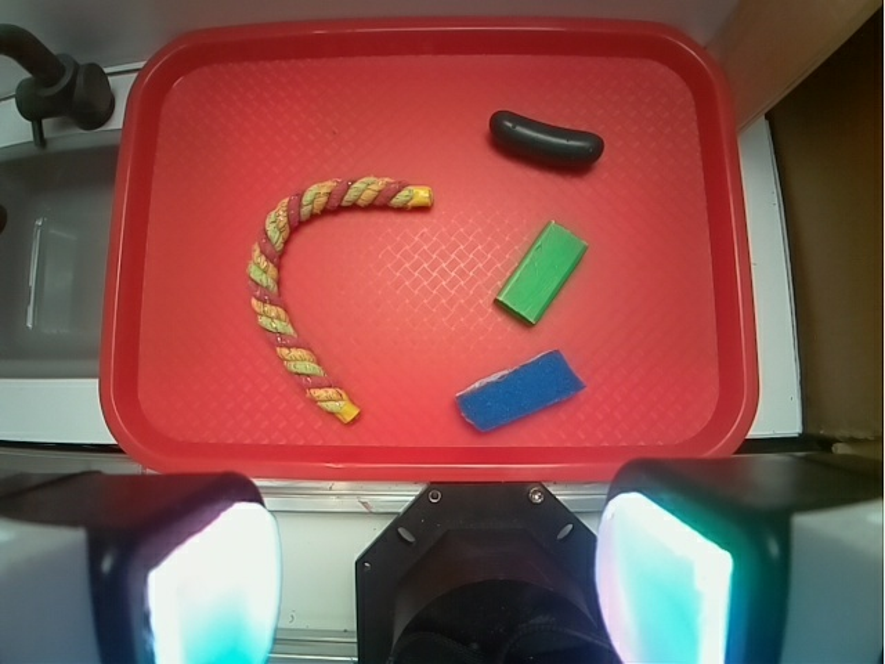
Quick check: width of the plastic pickle @ x=548, y=141?
Answer: 2.1 cm
Quick check: width of the light green block @ x=541, y=273?
A: 3.1 cm B: 6.8 cm C: 10.2 cm D: 4.6 cm
Answer: A: 3.1 cm
Quick check: width of the blue sponge @ x=522, y=390?
A: 2.9 cm B: 4.9 cm
Answer: A: 2.9 cm
Actual length of the blue sponge @ x=522, y=390, please.
A: 3.8 cm B: 13.1 cm C: 7.1 cm
Answer: C: 7.1 cm
What's the physical length of the light green block @ x=541, y=273?
A: 4.1 cm B: 6.1 cm C: 9.3 cm D: 2.7 cm
Answer: B: 6.1 cm
What's the overall length of the plastic pickle @ x=548, y=141?
A: 7.4 cm B: 13.8 cm
Answer: A: 7.4 cm
